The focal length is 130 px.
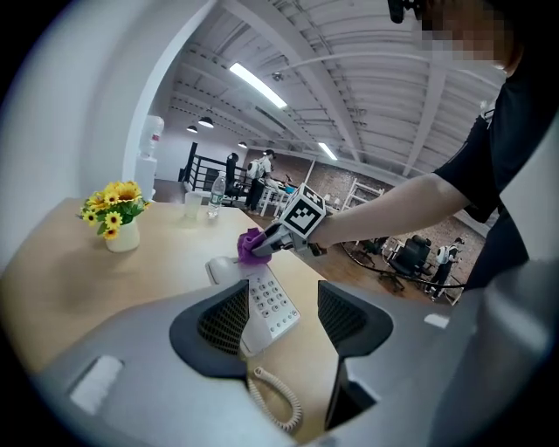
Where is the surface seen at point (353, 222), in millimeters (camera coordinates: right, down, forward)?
(146, 2, 245)

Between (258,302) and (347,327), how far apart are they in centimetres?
24.4

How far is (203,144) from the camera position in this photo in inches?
180.76

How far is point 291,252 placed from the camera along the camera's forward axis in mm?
592

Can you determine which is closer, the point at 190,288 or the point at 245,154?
the point at 190,288

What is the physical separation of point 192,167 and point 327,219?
14.862 ft

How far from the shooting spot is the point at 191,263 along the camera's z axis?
1.057 feet

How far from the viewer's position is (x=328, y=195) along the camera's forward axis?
483.7 centimetres

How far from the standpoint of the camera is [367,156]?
3807mm

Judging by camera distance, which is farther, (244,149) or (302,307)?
(244,149)

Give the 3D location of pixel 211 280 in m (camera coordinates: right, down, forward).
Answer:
(-0.141, 0.123, 0.241)

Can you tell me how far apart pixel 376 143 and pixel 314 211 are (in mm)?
4252

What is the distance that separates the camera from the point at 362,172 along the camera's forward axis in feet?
13.74

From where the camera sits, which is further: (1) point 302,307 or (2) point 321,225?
(1) point 302,307

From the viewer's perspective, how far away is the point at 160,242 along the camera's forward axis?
326mm

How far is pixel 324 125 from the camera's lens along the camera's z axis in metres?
3.16

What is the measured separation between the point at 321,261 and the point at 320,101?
3.41 m
